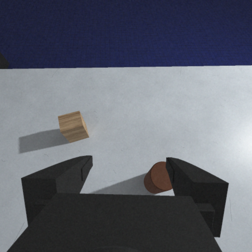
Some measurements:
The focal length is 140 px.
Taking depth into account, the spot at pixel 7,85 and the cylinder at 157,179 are 0.46 m apart.
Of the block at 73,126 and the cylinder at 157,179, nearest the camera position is the cylinder.
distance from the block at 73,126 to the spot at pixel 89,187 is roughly 0.12 m
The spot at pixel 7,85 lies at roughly 0.41 m from the camera.
